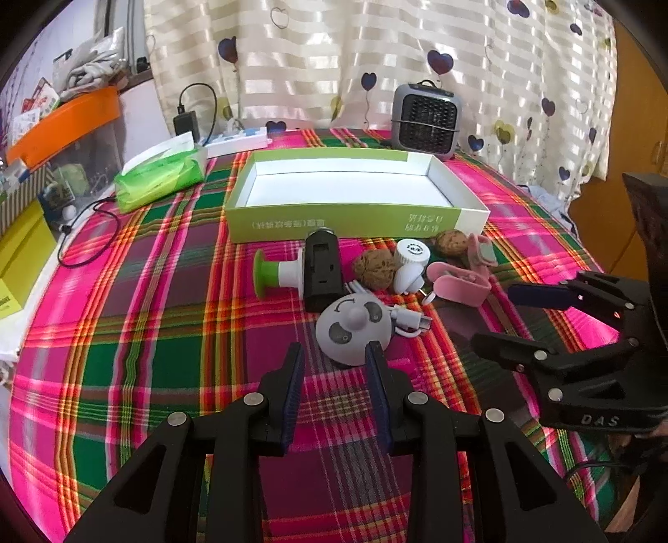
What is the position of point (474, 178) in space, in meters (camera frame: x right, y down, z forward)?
(0.236, -0.176, 0.359)

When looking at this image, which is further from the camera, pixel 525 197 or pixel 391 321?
pixel 525 197

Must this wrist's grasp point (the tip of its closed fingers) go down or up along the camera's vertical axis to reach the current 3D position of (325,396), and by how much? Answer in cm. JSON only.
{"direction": "down", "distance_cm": 2.6}

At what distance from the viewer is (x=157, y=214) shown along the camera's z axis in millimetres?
250

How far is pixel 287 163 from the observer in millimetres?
299

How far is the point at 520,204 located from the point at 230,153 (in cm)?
49.5

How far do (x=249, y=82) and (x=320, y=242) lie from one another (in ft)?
1.420

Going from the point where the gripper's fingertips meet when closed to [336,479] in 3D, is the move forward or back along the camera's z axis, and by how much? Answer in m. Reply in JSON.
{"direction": "back", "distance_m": 0.032}

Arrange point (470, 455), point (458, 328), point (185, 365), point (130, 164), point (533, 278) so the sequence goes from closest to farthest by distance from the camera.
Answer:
point (470, 455) → point (185, 365) → point (458, 328) → point (533, 278) → point (130, 164)

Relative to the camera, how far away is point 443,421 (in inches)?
2.51

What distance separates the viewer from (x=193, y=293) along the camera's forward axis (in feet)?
0.568

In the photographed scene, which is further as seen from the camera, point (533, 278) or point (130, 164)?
point (130, 164)

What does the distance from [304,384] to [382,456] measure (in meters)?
0.058

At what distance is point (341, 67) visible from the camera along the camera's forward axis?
389mm

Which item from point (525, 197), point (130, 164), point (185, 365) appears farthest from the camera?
point (525, 197)

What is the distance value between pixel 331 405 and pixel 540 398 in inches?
4.21

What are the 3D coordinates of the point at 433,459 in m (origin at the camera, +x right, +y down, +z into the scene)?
(0.025, 0.044, 0.050)

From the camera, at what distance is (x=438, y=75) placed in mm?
423

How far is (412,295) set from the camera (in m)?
0.180

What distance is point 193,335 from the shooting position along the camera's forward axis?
149 mm

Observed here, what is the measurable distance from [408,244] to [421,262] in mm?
20

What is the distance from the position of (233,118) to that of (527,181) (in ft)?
3.114

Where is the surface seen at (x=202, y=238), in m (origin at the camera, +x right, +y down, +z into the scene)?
(-0.124, -0.042, 0.217)

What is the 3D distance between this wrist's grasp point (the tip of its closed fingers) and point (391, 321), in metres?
0.044

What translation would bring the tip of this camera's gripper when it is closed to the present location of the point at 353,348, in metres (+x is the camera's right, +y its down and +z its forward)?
(0.011, 0.000, 0.006)

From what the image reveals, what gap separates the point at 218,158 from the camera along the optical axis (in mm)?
376

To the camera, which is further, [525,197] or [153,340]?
[525,197]
